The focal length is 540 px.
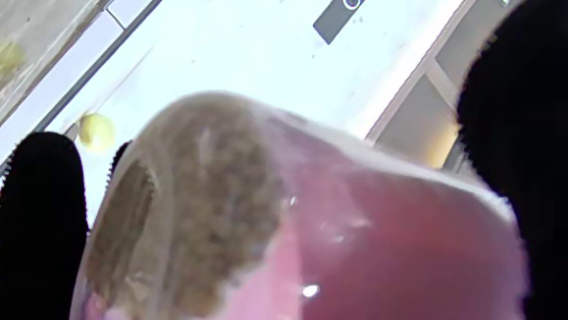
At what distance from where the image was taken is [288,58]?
72.2 centimetres

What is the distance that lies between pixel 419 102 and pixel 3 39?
647 mm

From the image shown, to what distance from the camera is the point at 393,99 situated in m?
0.822

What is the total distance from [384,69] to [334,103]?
10.5 centimetres

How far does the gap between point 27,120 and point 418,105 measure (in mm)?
550

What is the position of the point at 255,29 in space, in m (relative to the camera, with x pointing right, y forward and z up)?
(-0.040, 0.700, 0.159)

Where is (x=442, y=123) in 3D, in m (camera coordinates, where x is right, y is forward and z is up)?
(0.217, 0.847, 0.048)

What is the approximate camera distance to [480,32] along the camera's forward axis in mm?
936

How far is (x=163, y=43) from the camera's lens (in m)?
0.624

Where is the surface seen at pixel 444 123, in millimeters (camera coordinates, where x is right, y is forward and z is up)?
(220, 848, 48)

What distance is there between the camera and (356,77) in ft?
2.567

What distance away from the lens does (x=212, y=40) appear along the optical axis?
663 millimetres

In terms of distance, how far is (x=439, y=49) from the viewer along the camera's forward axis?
881 millimetres

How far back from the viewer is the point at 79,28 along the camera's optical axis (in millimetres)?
481

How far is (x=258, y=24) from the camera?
27.70 inches
